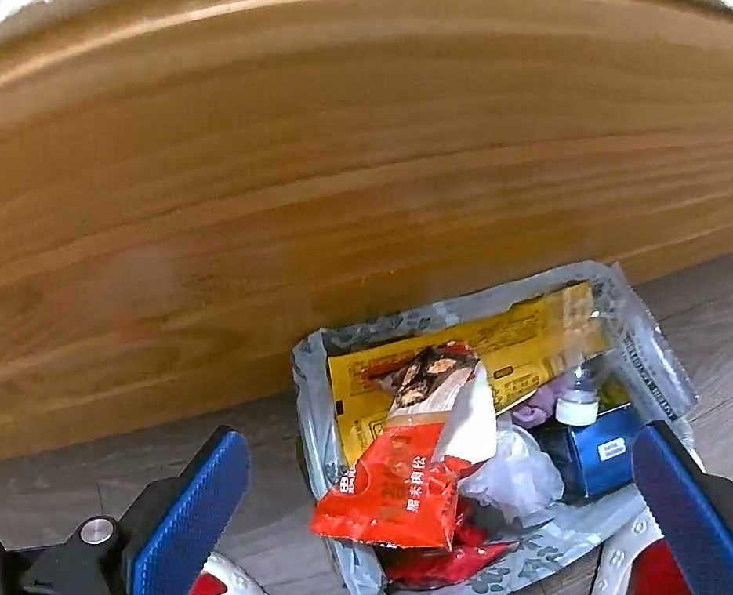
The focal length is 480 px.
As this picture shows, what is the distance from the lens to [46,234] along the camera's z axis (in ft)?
0.513

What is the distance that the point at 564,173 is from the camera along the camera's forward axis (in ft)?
0.741

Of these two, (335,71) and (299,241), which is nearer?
(335,71)

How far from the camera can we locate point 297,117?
5.93 inches

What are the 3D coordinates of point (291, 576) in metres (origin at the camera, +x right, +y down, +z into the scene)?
(-0.083, 0.271, 0.415)

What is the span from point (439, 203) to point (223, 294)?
11.4 cm

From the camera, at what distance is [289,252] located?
22.0 cm

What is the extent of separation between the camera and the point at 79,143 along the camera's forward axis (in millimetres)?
129

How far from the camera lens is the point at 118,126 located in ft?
0.425

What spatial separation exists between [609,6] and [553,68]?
33 millimetres

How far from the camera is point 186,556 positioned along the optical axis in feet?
0.280

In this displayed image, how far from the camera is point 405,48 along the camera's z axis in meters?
0.136

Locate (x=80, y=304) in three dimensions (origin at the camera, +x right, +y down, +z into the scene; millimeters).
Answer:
(-139, 4, 204)

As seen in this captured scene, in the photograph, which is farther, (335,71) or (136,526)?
(335,71)

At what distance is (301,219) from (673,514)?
17.2 cm

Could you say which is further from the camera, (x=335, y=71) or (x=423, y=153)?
(x=423, y=153)

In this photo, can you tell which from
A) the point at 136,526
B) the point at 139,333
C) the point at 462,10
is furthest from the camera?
the point at 139,333

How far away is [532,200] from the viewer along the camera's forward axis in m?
0.241

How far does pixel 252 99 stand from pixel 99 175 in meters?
0.060

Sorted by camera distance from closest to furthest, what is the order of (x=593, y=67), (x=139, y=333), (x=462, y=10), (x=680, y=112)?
1. (x=462, y=10)
2. (x=593, y=67)
3. (x=680, y=112)
4. (x=139, y=333)

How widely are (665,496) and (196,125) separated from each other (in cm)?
16.5

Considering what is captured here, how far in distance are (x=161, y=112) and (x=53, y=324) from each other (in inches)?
5.54

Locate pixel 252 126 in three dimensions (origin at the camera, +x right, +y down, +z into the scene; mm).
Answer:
(-39, -55, 148)
